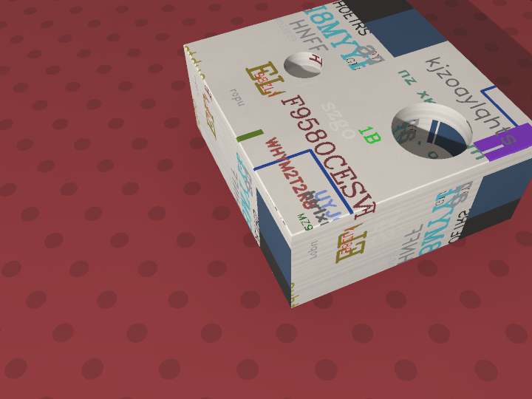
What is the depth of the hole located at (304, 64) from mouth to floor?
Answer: 0.3 inches
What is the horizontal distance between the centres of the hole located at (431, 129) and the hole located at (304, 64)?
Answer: 2.4 inches
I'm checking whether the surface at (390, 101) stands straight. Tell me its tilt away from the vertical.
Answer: 90°
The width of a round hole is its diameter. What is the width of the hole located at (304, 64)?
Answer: 0.7 inches
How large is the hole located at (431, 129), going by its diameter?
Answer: 1.2 inches
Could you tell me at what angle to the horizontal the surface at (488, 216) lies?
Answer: 90°
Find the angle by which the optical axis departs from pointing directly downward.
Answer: 38°
